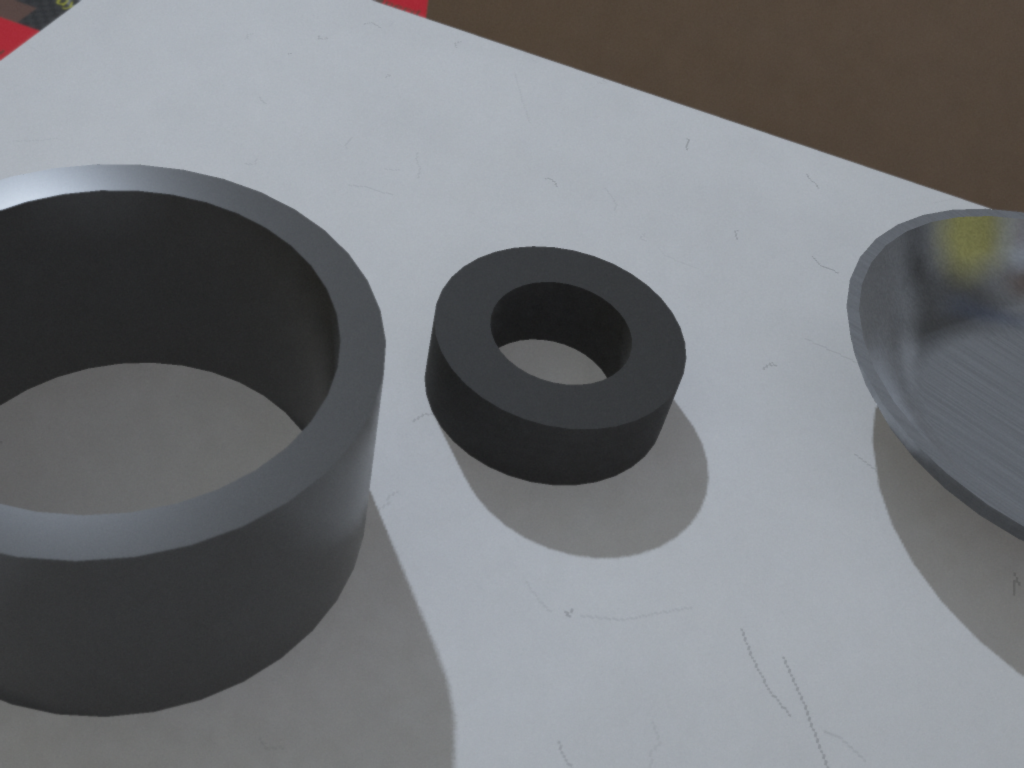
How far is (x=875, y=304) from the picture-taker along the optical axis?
0.28 meters

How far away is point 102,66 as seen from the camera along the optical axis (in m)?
0.33

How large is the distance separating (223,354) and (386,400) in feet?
0.12

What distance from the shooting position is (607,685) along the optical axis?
221 mm

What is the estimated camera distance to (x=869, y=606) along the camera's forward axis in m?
0.24

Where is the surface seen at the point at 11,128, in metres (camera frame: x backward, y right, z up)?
(-0.302, -0.130, 0.066)

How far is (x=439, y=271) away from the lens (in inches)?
11.49

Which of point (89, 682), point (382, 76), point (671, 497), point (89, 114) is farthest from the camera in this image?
point (382, 76)

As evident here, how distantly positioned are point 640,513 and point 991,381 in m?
0.11

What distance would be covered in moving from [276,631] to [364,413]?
1.73 inches

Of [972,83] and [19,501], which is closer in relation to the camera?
[19,501]

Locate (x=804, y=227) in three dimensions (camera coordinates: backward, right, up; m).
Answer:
(-0.330, 0.083, 0.045)

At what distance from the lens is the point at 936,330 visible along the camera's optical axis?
0.30 meters

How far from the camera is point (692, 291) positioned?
303mm

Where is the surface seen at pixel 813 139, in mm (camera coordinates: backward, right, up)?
(-698, 181, 147)

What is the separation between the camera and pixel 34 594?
17.2cm

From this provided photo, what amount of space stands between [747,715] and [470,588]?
0.06m

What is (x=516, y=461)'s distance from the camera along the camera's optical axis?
0.811ft

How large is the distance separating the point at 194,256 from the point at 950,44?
0.53 meters

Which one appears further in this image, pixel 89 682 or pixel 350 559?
pixel 350 559

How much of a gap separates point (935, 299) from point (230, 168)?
0.19 m

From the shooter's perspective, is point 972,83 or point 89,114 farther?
point 972,83

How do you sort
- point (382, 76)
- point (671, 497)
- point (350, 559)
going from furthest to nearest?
point (382, 76) → point (671, 497) → point (350, 559)
